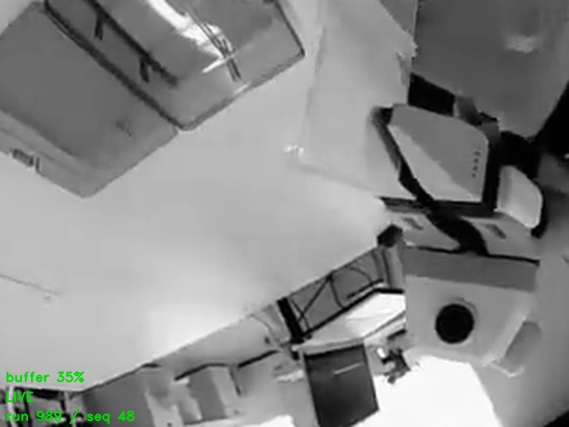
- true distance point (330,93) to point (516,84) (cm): 28
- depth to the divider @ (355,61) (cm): 11
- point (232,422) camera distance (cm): 464
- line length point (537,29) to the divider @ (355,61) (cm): 24
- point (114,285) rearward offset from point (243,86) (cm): 29
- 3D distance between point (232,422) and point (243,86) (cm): 521
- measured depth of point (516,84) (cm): 29
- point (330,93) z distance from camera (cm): 10
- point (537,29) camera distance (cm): 24
